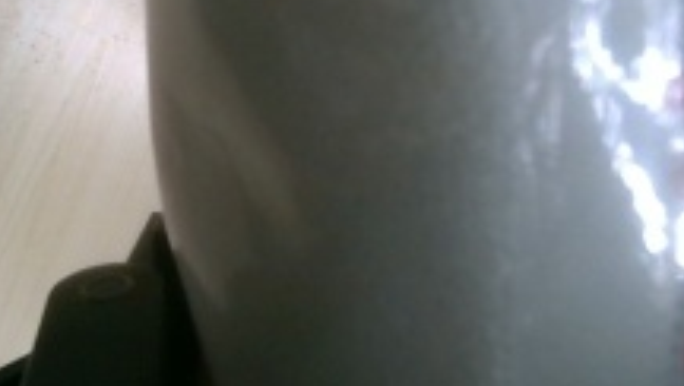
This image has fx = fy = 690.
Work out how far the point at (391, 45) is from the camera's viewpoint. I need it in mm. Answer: 57
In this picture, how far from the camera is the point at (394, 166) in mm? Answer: 59
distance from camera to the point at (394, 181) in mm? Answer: 59
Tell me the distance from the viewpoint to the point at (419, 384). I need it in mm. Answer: 63
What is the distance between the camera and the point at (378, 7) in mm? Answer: 56
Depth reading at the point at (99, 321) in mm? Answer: 72
